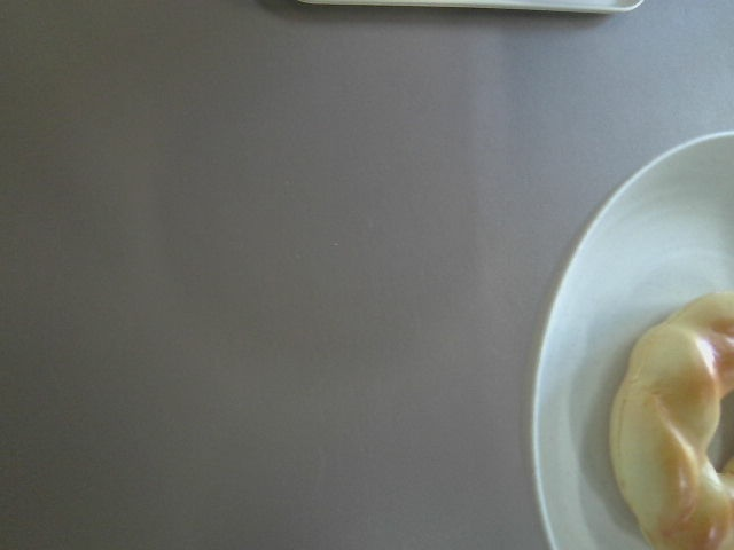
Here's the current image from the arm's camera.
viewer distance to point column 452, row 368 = 33.4 centimeters
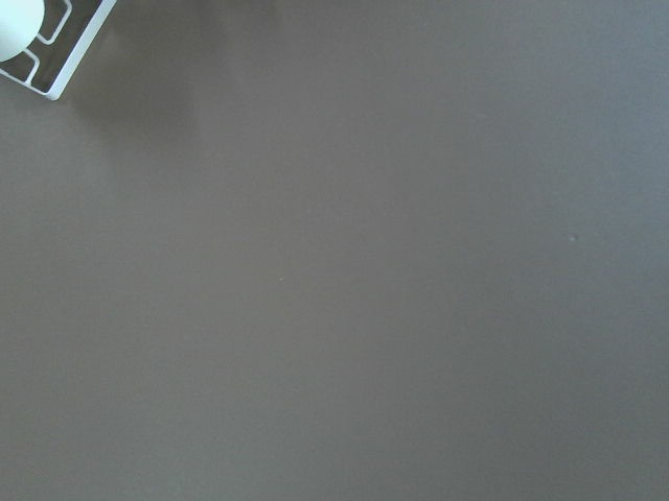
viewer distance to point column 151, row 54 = 44.5 centimeters
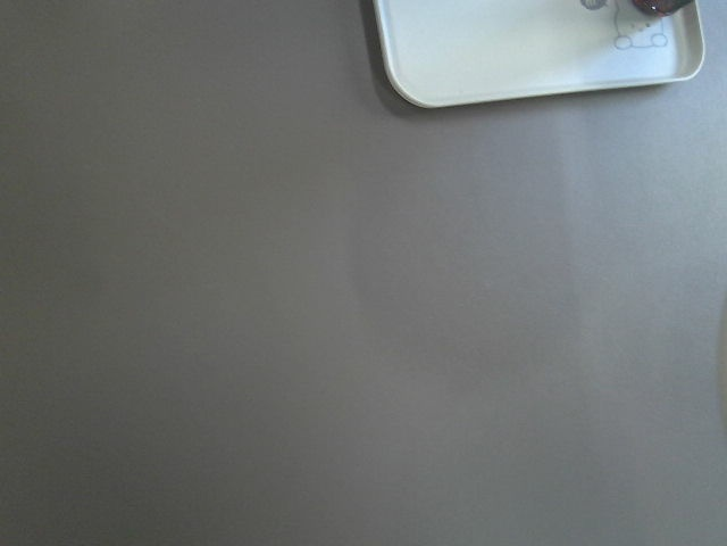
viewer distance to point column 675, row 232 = 46.5 centimeters
